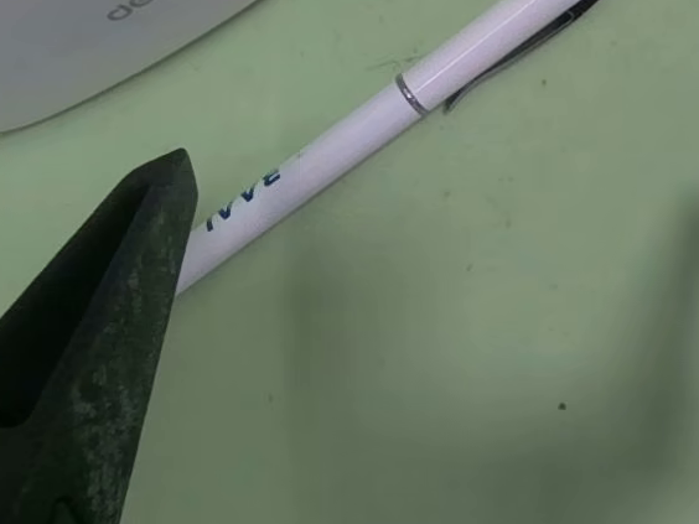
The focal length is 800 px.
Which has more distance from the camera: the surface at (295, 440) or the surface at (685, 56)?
The surface at (295, 440).
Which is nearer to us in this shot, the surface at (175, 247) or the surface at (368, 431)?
The surface at (175, 247).
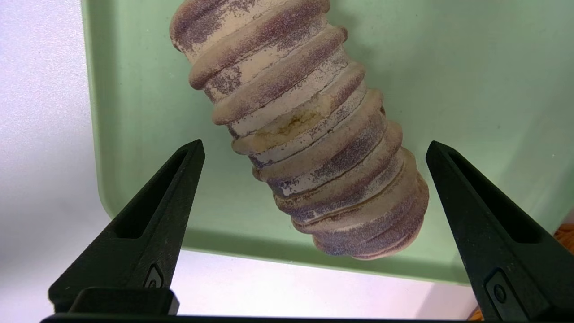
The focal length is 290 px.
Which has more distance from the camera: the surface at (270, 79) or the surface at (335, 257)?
The surface at (335, 257).
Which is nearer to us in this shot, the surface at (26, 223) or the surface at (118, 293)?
The surface at (118, 293).
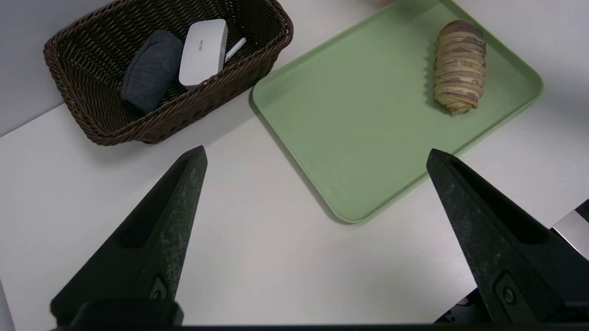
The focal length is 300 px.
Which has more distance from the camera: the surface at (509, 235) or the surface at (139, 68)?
The surface at (139, 68).
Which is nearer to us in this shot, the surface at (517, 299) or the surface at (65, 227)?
The surface at (517, 299).
